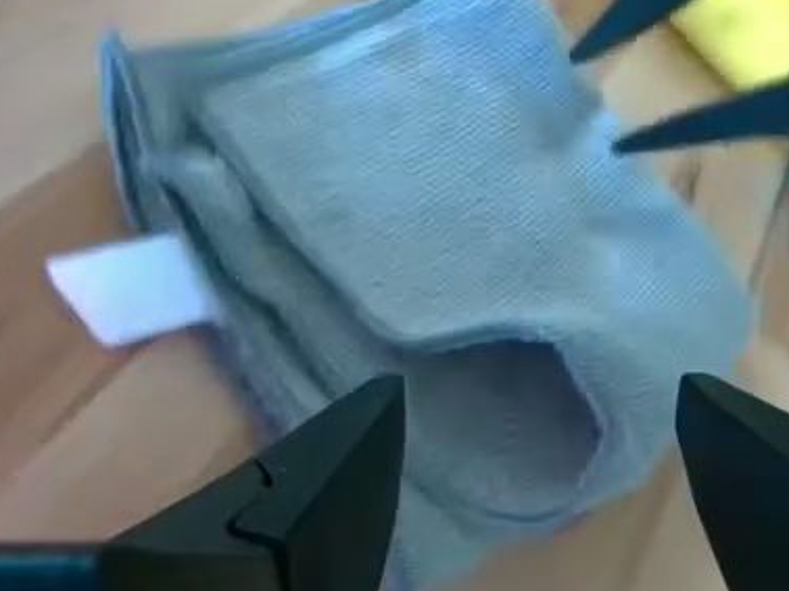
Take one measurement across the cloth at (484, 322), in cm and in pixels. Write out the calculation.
Actual size ~ 16.3 cm
Edge pixels: (284, 25), (604, 499)
Apparent size = sqrt((604 - 284)**2 + (499 - 25)**2) = 572 px
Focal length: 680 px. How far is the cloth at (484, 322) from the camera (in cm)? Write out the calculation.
Depth = focal length * actual size / apparent size = 680 * 16.3 / 572 = 19.4 cm
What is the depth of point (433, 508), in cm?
16.7
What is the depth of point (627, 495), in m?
0.20
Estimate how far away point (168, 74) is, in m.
0.17
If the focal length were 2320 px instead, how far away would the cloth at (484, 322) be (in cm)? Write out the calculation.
Depth = focal length * actual size / apparent size = 2320 * 16.3 / 572 = 66.1 cm
